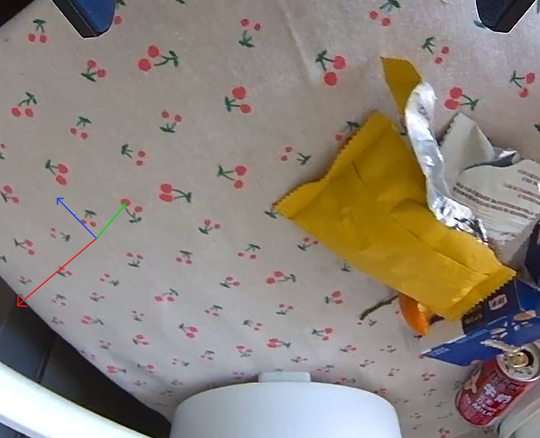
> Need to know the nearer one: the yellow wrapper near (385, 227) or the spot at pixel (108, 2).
the spot at pixel (108, 2)
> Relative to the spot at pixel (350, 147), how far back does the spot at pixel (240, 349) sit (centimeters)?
~12.4 centimetres
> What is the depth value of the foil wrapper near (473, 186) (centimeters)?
~19.1 centimetres
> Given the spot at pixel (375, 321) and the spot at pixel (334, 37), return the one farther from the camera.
the spot at pixel (375, 321)
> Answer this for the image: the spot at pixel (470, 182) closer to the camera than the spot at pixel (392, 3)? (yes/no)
no
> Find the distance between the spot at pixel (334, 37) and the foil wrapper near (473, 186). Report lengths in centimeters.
~9.9 centimetres
